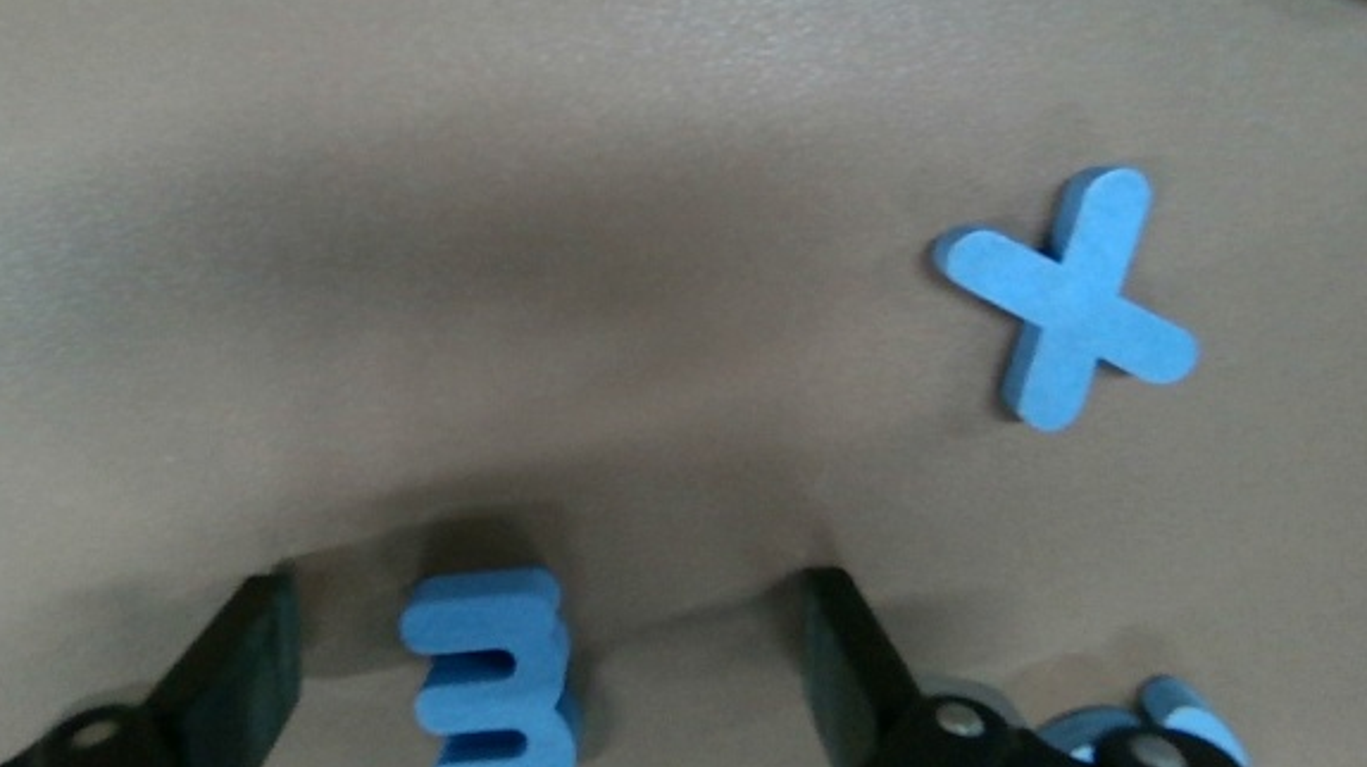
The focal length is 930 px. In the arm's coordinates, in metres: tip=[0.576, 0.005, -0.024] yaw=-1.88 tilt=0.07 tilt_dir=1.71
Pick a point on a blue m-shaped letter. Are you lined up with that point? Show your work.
Blue m-shaped letter: at (491, 687)
Going straight down, the gripper lands at: (549, 591)
Gap right in the image ~ -0.006 m
Gap up in the image ~ -0.002 m
Image right, in the arm's axes = (cos(yaw), sin(yaw)) = (cos(-1.88), sin(-1.88)) = (-0.304, -0.953)
Image up, in the arm's axes = (-sin(yaw), cos(yaw)) = (0.953, -0.304)
Move = gap right * image right + gap up * image up = -0.006 * (-0.304, -0.953) + (-0.002) * (0.953, -0.304) = (0.000, 0.006) m
New position = tip + move = (0.576, 0.005) + (0.000, 0.006) = (0.576, 0.011) m
Length of the move = sqrt(0.000**2 + 0.006**2) = 0.006 m
Lined up (within 0.02 m)? 0.006 < 0.02, so yes
